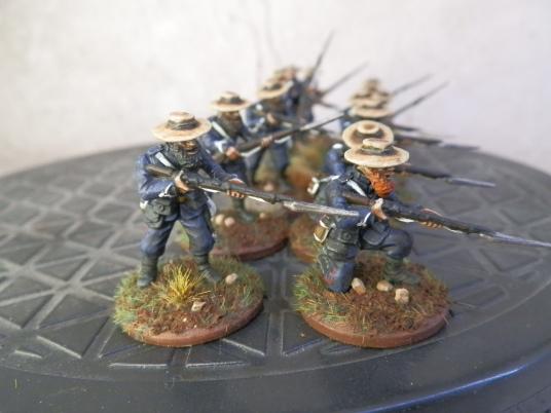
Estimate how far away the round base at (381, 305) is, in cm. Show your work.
Opposite edges: (294, 282), (446, 318)
True size: about 2.7 cm
Apparent size = sqrt((446 - 294)^2 + (318 - 282)^2) = 156 px
Focal length: about 450 px
Depth = focal length * true size / apparent size = 450 * 2.7 / 156 = 7.8 cm
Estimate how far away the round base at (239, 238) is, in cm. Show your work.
Opposite edges: (177, 231), (287, 239)
True size: about 2.6 cm
Apparent size = sqrt((287 - 177)^2 + (239 - 231)^2) = 110 px
Depth = focal length * true size / apparent size = 450 * 2.6 / 110 = 10.6 cm
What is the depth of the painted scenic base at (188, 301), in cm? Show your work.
Opposite edges: (113, 296), (264, 295)
True size: about 2.7 cm
Apparent size = sqrt((264 - 113)^2 + (296 - 295)^2) = 151 px
Depth = focal length * true size / apparent size = 450 * 2.7 / 151 = 8.0 cm
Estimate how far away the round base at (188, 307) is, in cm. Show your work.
Opposite edges: (113, 296), (264, 295)
True size: about 2.7 cm
Apparent size = sqrt((264 - 113)^2 + (296 - 295)^2) = 151 px
Depth = focal length * true size / apparent size = 450 * 2.7 / 151 = 8.0 cm
